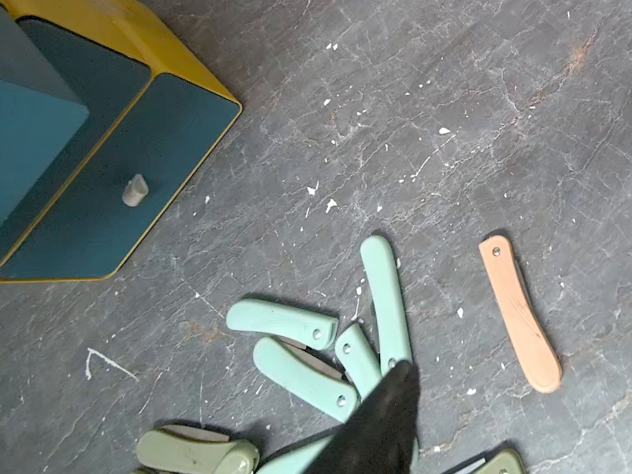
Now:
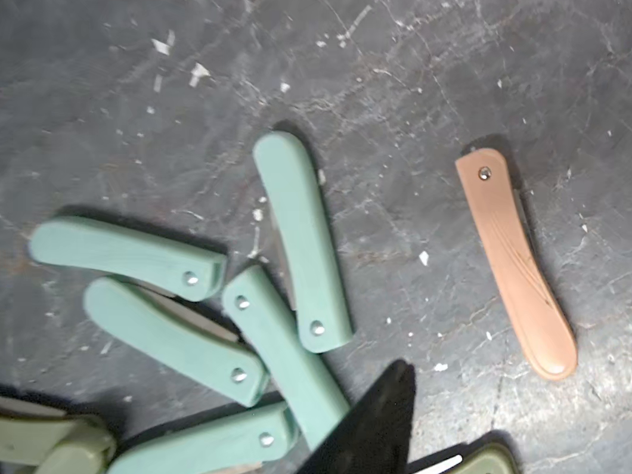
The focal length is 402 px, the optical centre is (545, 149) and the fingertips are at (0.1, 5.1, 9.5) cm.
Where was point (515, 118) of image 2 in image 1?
[515, 216]
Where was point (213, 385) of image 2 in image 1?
[325, 409]
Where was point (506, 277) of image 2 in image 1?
[512, 322]
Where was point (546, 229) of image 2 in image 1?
[537, 287]
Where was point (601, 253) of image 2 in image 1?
[574, 301]
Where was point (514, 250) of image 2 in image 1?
[516, 301]
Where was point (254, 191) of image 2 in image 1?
[358, 275]
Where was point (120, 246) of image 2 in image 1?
[277, 316]
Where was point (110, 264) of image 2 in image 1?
[269, 328]
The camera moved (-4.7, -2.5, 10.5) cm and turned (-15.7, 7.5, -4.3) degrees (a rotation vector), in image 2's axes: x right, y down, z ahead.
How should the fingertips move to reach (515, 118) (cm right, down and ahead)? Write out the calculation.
Same point in image 1: (515, 216)
Lens distortion: small
Without the rotation = (515, 216) rotated by (15.7, -7.5, 4.3) degrees = (461, 101)
Disparity in x = 461 - 515 = -54 px
Pixels from centre = 461 - 545 = -84 px
Depth = (focal length × move right - pixels from centre × move ahead) / disparity = (402 × (-4.7) - (-84) × 10.5) / (-54) = (-1889.4 - (-882)) / (-54) = -1007.4 / (-54) = 18.7 cm
Right of the camera = (x - centre x) × depth / focal length = (515 - 545) × 18.7 / 402 = -1.4 cm
Down from the camera = (y - centre y) × depth / focal length = (118 - 149) × 18.7 / 402 = -1.4 cm
From the fingertips = (right, down, depth) - fingertips = (-1.4, -1.4, 18.7) - (0.1, 5.1, 9.5) = (-1.5, -6.5, 9.2) cm
Would the fingertips close on that exact spot? no
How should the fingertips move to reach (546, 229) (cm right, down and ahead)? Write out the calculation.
Same point in image 1: (537, 287)
Lens distortion: small
Without the rotation = (537, 287) rotated by (15.7, -7.5, 4.3) degrees = (480, 170)
Disparity in x = 480 - 546 = -66 px
Pixels from centre = 480 - 545 = -65 px
Depth = (focal length × move right - pixels from centre × move ahead) / disparity = (402 × (-4.7) - (-65) × 10.5) / (-66) = (-1889.4 - (-682.5)) / (-66) = -1206.9 / (-66) = 18.3 cm
Right of the camera ≈ 0.1 cm
Down from the camera ≈ 3.4 cm
From the fingertips = (right, down, depth) - fingertips = (0.1, 3.4, 18.3) - (0.1, 5.1, 9.5) = (0.0, -1.7, 8.8) cm
Would the fingertips close on that exact spot? no
